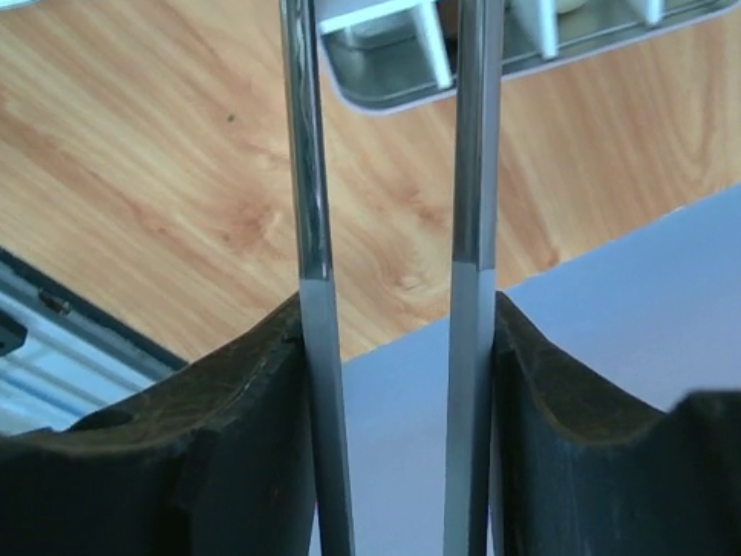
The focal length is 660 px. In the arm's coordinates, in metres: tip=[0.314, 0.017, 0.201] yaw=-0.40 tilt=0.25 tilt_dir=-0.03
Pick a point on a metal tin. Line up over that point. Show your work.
Metal tin: at (646, 28)
Where the gripper would land: (331, 17)
Offset right in the image ≈ 0.129 m
Offset up in the image ≈ -0.020 m
Image right, in the arm's axes = (cos(yaw), sin(yaw)) = (cos(-0.40), sin(-0.40)) = (0.921, -0.389)
Image up, in the arm's axes = (-sin(yaw), cos(yaw)) = (0.389, 0.921)
Move = offset right * image right + offset up * image up = 0.129 * (0.921, -0.389) + (-0.020) * (0.389, 0.921) = (0.111, -0.069) m
Goal = tip + move = (0.314, 0.017) + (0.111, -0.069) = (0.425, -0.052) m
Distance to move = sqrt(0.111^2 + (-0.069)^2) = 0.131 m
Lined up to begin with (within 0.02 m)? 0.131 >= 0.02, so no
